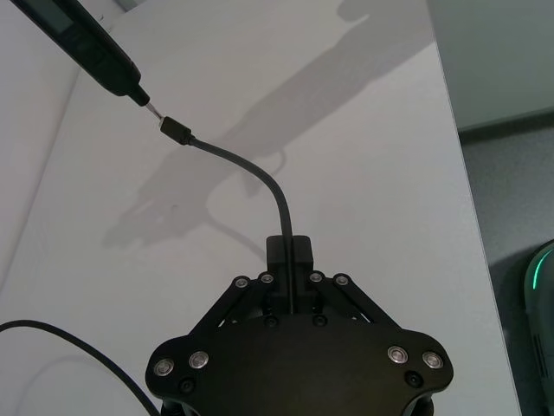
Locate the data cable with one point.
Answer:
[279,195]

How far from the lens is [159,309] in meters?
0.290

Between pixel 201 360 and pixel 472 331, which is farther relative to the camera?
pixel 472 331

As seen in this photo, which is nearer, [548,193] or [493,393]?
[493,393]

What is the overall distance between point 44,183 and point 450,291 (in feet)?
1.756

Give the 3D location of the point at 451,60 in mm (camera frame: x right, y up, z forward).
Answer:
(485, 413, 935)

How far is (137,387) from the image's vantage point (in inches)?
10.20

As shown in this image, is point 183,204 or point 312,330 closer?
point 312,330

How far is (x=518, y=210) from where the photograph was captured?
1.021 metres

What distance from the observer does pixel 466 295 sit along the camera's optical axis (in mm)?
207

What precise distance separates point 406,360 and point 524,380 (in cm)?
99.2

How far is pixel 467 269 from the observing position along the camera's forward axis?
0.214 metres

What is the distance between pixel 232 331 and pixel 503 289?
106.2 centimetres

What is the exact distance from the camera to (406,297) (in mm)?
219

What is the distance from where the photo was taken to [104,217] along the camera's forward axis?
38.5 cm

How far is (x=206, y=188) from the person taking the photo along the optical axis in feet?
1.126

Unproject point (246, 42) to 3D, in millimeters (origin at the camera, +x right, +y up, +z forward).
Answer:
(-40, 223, 455)

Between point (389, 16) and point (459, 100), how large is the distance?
33.75 inches
